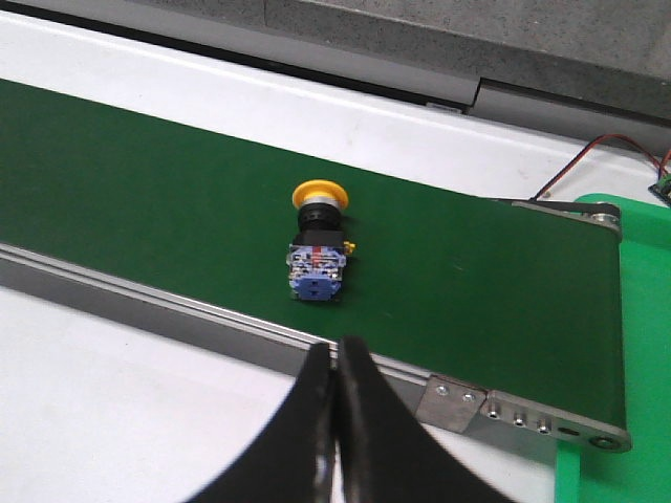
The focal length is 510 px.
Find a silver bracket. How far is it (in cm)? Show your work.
Position in the image: (451, 402)
Edges: (423, 395), (477, 413)
Size in pixels = √((477 − 423)² + (413 − 395)²) = 57 px
Real size ≈ 3.3 cm
Depth = focal length × real size ÷ size in pixels = 510 × 3.3 ÷ 57 = 29.5 cm
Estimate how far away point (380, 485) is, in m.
0.063
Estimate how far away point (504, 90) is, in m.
0.493
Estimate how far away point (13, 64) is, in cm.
57.4
